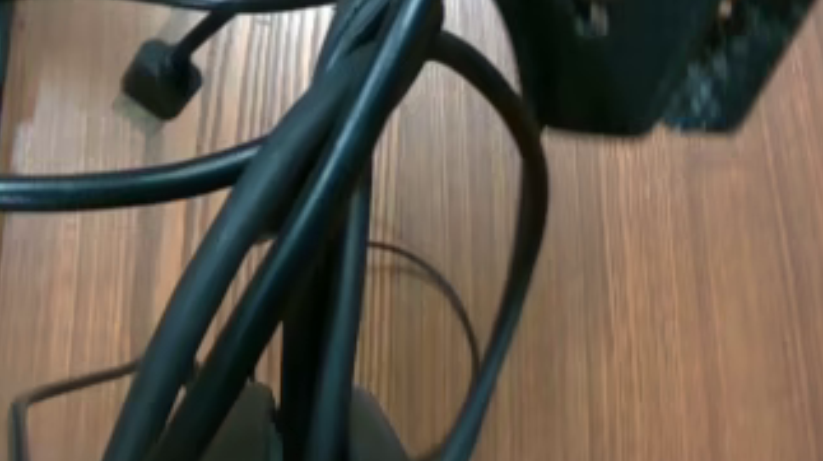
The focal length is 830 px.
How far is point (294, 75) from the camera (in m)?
0.493
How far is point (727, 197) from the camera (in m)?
0.487
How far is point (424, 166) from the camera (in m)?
0.482
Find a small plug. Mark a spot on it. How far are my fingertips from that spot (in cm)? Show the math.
Where the fingertips would meet: at (308, 428), depth ≈ 9.5 cm
Small plug: at (161, 80), depth ≈ 48.4 cm
Ahead = object depth - fingertip depth = 48.4 - 9.5 = 38.9 cm
Right of the fingertips ≈ -8.7 cm
Down from the fingertips ≈ -6.1 cm
Straight-line distance = √(ahead² + right² + down²) = √(38.9² + (-8.7)² + (-6.1)²) = 40.3 cm
